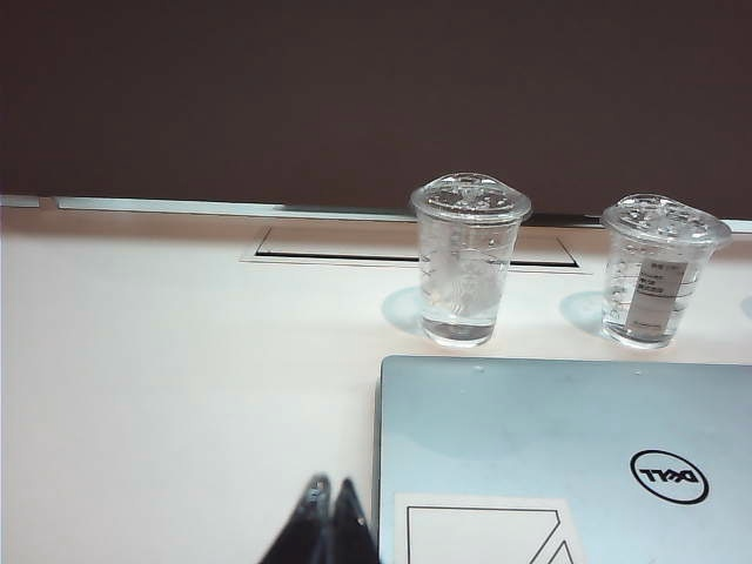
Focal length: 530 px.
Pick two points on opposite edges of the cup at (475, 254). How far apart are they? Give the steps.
Physical size ≈ 14.6 cm
Opposite edges: (468, 173), (483, 343)
Size in the image = √((483 - 468)² + (343 - 173)²) = 171 px
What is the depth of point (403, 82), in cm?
64.2
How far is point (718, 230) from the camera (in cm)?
42.3
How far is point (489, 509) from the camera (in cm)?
27.9
